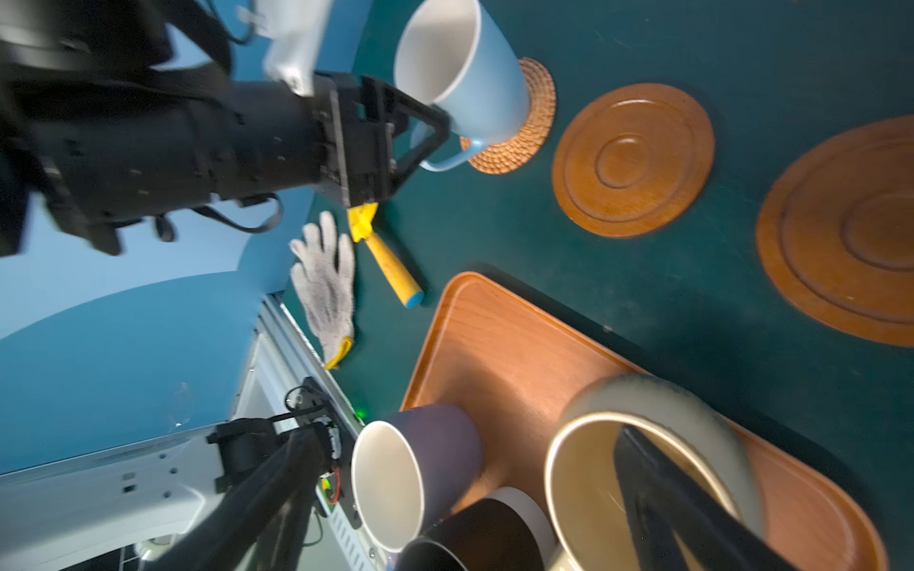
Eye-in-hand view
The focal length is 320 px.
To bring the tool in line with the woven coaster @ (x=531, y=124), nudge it right.
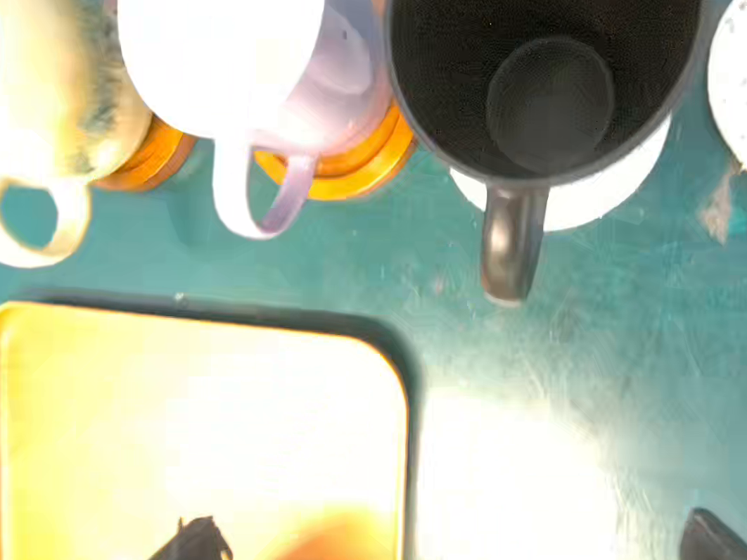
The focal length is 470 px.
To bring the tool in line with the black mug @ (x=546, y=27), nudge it right.
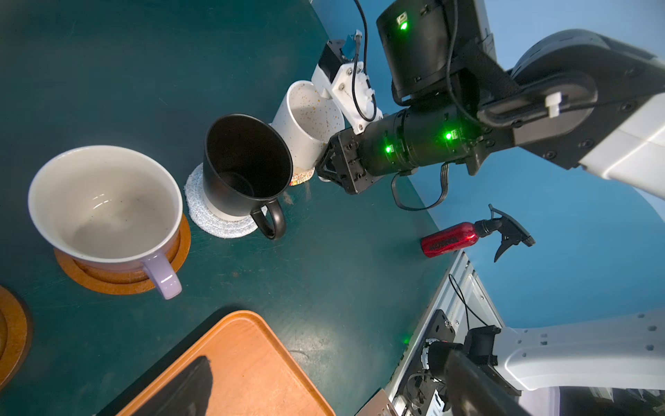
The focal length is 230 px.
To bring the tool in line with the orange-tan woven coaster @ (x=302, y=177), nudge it left.
